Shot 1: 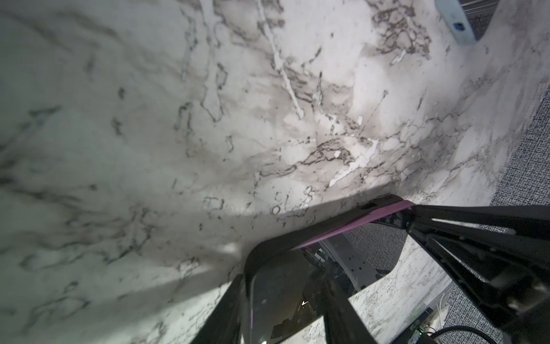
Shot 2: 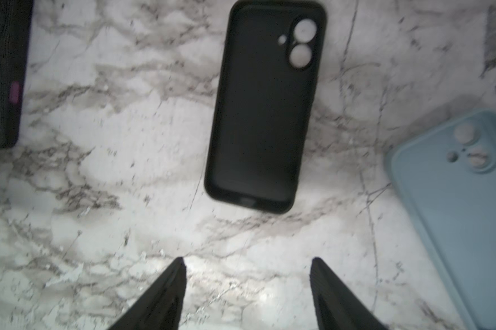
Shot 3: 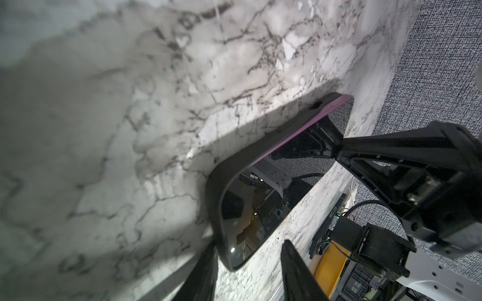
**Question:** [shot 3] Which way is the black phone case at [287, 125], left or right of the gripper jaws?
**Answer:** Right

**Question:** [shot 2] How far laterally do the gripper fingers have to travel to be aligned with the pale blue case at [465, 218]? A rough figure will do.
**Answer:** 6 in to the right

